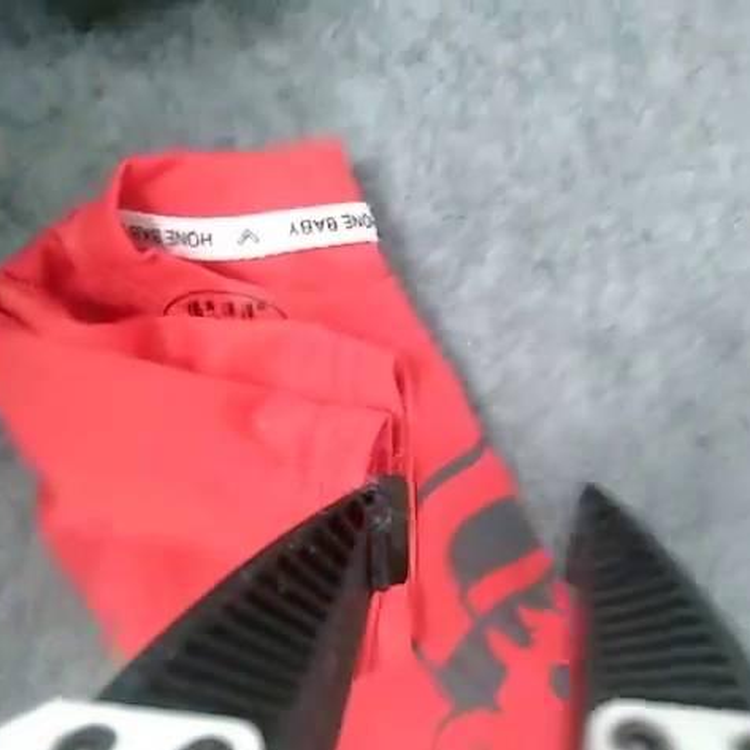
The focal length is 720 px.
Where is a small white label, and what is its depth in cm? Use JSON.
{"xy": [254, 237], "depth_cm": 19.6}
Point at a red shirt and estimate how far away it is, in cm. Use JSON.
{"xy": [211, 357], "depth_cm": 19.6}
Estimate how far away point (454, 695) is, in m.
0.224
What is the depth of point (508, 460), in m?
0.226
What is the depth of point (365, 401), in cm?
20.1
